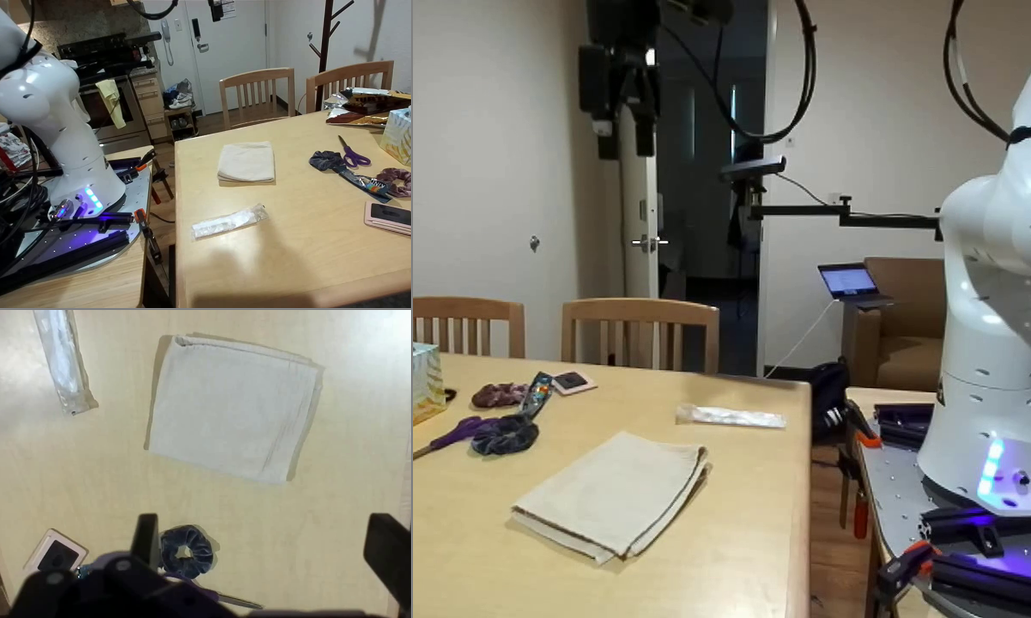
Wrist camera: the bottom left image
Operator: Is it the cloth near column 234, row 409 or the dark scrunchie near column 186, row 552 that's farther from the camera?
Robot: The dark scrunchie
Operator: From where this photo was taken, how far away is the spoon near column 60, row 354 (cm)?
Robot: 56.9 centimetres
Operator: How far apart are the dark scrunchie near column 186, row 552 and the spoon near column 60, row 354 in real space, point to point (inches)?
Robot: 15.1 inches
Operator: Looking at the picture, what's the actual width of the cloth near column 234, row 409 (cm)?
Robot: 24.8 centimetres
